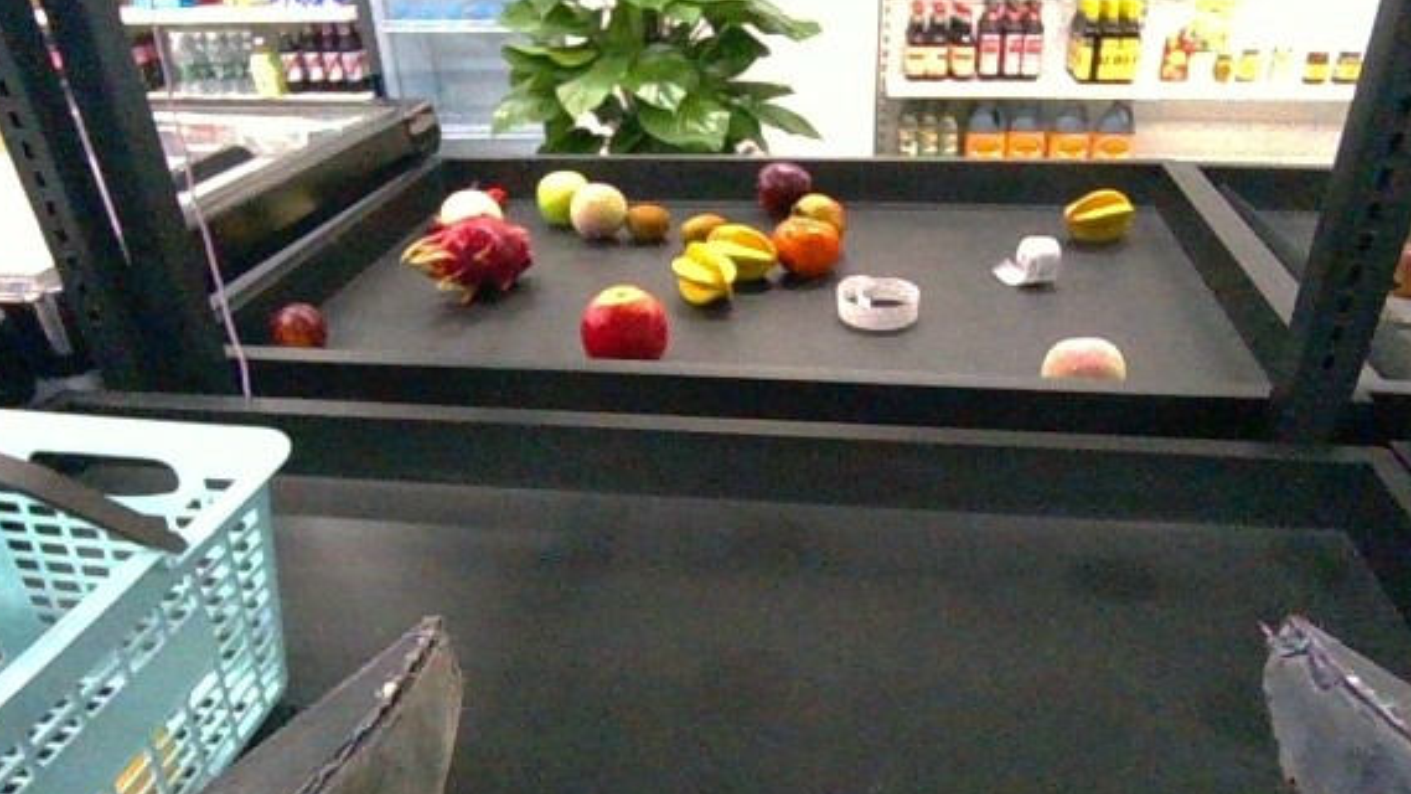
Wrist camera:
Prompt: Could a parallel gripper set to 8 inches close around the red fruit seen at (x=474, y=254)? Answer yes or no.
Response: yes

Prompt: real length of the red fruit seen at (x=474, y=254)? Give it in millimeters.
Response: 142 millimeters

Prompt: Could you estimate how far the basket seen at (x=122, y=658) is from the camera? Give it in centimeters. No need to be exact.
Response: 50 centimeters

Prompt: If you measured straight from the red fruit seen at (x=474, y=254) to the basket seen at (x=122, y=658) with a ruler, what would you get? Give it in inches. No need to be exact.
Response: 31 inches

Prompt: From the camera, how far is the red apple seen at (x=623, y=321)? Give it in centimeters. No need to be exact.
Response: 105 centimeters

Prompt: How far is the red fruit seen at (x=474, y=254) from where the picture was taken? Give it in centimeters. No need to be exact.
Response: 121 centimeters

